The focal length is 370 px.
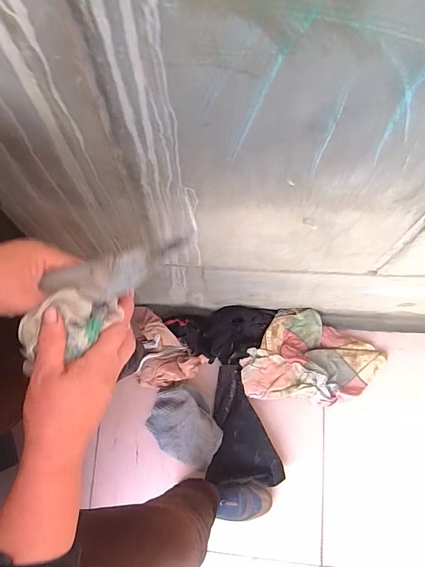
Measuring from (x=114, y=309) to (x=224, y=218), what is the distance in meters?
0.367

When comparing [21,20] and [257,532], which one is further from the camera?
[257,532]

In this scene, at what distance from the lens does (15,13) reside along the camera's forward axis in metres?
0.337

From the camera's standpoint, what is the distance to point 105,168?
1.726 feet

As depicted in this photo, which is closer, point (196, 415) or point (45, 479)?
point (45, 479)

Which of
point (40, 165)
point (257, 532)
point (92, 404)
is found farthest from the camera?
point (257, 532)

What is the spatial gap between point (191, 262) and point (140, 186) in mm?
259

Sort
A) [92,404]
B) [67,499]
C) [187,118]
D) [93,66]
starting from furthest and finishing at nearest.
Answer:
1. [187,118]
2. [93,66]
3. [92,404]
4. [67,499]

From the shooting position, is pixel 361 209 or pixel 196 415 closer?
pixel 361 209

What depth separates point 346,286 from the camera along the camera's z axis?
0.864 m

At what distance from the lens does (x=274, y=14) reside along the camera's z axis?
0.343 metres

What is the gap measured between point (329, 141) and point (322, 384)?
711mm

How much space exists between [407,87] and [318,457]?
2.865ft

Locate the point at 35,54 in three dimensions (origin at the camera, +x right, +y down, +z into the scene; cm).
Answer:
(-16.9, -21.0, 37.2)

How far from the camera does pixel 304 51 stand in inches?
14.76

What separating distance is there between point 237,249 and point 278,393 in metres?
0.466

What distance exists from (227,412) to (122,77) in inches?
31.38

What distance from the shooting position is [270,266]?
0.789 m

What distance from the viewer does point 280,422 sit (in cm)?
98.4

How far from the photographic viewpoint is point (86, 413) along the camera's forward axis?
0.262 meters

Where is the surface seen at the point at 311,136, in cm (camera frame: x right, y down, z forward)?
(10.4, -15.5, 46.6)

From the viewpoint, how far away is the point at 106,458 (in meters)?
0.937

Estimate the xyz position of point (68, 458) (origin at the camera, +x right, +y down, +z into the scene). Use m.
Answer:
(-0.107, 0.130, 0.243)
